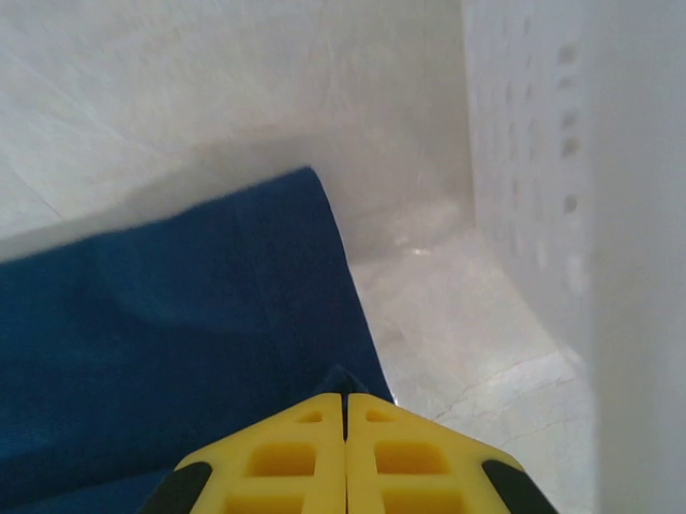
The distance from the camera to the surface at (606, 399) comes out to 0.17 m.
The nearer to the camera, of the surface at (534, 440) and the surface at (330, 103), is the surface at (330, 103).
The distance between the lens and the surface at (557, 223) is 0.15 m.
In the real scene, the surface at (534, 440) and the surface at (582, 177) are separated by 0.11 m, point to point.
